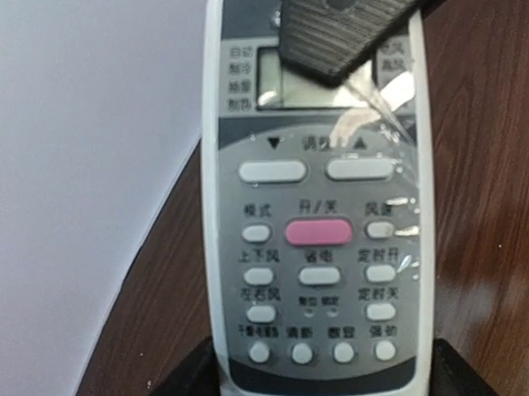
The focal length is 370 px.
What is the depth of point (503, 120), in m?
0.35
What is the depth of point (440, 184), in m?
0.35
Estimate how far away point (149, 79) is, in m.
0.58
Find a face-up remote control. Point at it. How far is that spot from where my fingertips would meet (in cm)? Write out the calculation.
Where the fingertips would meet: pixel (324, 358), depth ≈ 9.3 cm
Face-up remote control: pixel (319, 204), depth ≈ 7.8 cm
Ahead = object depth - fingertip depth = 7.8 - 9.3 = -1.5 cm
Right of the fingertips ≈ -0.1 cm
Down from the fingertips ≈ -4.5 cm
Total distance = sqrt(ahead^2 + right^2 + down^2) = sqrt((-1.5)^2 + (-0.1)^2 + (-4.5)^2) = 4.7 cm
